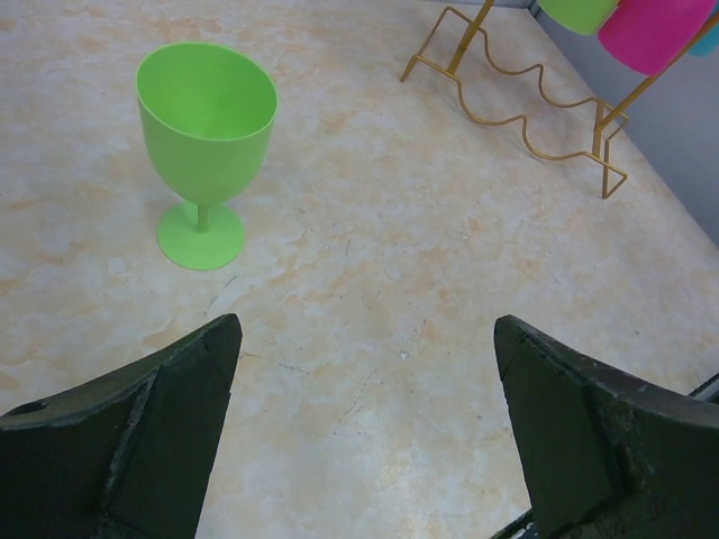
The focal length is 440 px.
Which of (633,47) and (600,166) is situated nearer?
(633,47)

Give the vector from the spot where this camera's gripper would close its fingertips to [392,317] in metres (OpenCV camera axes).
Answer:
(0.025, 0.026, 0.274)

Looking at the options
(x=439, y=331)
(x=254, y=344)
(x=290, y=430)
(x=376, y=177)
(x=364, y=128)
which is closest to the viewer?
(x=290, y=430)

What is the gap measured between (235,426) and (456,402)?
7.73 inches

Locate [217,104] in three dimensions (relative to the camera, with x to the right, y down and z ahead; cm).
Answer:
(-10.7, -12.0, 31.7)

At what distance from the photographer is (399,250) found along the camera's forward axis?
46.4cm

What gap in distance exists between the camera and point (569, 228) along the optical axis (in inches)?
22.70

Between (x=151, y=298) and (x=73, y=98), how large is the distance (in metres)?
0.227

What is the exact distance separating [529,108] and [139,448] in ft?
2.398

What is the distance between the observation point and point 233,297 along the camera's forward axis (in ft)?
1.245

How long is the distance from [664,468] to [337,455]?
1.030ft

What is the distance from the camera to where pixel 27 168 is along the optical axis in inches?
14.60

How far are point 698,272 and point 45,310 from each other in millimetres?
785

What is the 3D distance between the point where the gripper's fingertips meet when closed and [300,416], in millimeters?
231

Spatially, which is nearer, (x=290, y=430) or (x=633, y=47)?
(x=290, y=430)

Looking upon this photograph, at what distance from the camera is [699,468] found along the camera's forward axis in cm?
5.7

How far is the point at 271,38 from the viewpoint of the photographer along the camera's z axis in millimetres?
556

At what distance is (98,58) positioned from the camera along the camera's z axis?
17.75 inches

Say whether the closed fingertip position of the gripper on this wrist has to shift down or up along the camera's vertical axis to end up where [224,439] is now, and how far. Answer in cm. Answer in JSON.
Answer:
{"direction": "down", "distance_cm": 10.7}

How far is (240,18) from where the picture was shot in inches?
21.85

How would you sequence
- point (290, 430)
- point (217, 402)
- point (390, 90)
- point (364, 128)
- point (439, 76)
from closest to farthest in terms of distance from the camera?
point (217, 402) → point (290, 430) → point (364, 128) → point (390, 90) → point (439, 76)

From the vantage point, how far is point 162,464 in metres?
0.094

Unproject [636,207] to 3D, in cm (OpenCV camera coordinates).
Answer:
(40.9, -9.5, 65.6)

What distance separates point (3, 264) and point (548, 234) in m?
0.559

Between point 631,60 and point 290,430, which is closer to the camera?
point 290,430

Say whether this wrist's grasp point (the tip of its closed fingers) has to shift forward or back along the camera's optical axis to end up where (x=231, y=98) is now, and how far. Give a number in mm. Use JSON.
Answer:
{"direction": "forward", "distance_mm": 161}

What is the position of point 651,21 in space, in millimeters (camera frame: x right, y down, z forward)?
(284, -247, 432)
